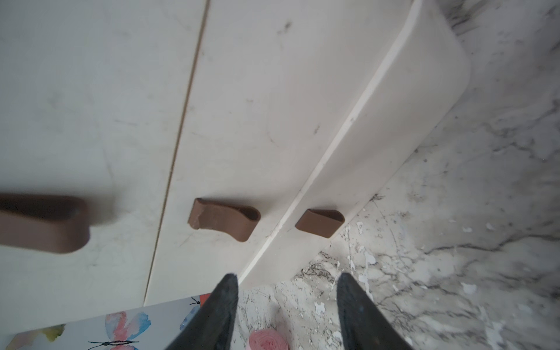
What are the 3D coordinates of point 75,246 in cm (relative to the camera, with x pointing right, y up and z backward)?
(-8.3, -2.7, -7.9)

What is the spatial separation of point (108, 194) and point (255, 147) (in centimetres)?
6.3

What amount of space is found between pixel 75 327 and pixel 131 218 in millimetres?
633

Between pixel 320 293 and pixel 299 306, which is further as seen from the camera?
pixel 299 306

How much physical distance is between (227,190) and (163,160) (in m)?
0.035

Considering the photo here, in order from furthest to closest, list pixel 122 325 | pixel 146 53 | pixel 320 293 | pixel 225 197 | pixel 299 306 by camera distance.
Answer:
pixel 122 325 > pixel 299 306 > pixel 320 293 > pixel 225 197 > pixel 146 53

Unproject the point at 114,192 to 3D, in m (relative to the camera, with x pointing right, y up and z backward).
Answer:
(-0.069, -0.007, -0.081)

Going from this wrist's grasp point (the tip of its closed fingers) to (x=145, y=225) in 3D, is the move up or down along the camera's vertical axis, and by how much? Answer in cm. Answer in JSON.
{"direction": "up", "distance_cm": 2.6}

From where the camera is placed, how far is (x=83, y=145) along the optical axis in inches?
2.52

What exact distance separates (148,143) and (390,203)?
164mm

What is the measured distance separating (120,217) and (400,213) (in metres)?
0.177

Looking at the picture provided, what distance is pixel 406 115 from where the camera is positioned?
4.61 inches

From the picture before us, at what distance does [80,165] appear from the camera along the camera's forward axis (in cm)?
6.8

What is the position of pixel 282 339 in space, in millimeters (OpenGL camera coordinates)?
(1, -189, -240)

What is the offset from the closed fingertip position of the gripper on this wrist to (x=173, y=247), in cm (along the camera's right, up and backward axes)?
(-6.8, 0.8, -2.7)

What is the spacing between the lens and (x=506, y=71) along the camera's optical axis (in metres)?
0.113

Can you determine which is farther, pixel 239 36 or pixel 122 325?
pixel 122 325

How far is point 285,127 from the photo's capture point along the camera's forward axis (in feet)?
0.301

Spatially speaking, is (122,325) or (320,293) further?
(122,325)

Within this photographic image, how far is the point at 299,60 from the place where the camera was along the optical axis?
0.241 feet

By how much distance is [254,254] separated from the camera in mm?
167

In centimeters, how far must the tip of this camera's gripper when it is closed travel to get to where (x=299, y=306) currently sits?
16.4

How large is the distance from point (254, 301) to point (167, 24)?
1.127 feet

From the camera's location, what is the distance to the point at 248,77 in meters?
0.070

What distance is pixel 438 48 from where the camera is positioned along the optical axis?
96 millimetres

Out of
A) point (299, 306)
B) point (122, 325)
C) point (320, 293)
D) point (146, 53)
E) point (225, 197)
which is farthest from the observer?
point (122, 325)

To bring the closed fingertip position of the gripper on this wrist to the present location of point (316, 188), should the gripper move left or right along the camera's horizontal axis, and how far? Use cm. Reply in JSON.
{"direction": "right", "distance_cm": 2.3}
